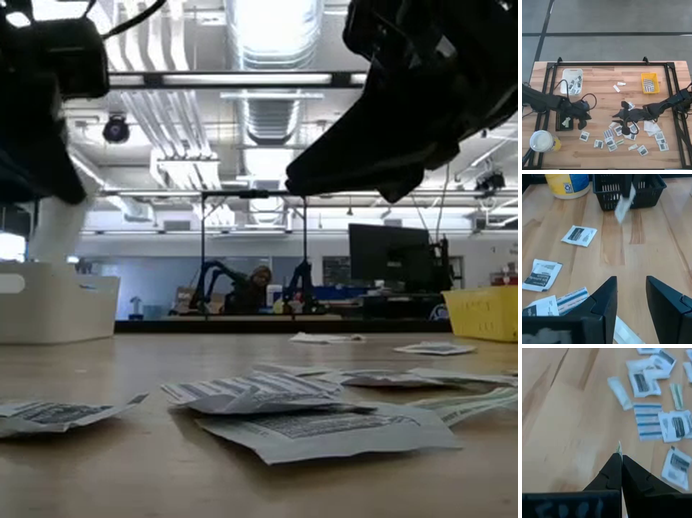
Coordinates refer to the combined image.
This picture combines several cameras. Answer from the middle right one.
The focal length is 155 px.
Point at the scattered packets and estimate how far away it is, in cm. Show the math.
Location: (541, 274)
Edges: (532, 290), (549, 261)
Size in the image = sqrt((549 - 532)^2 + (290 - 261)^2) = 34 px
Actual size: about 5.6 cm
Distance = focal length * actual size / size in the image = 155 * 5.6 / 34 = 25.5 cm
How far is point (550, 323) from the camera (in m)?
0.04
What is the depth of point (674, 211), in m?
0.35
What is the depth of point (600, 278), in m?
0.24
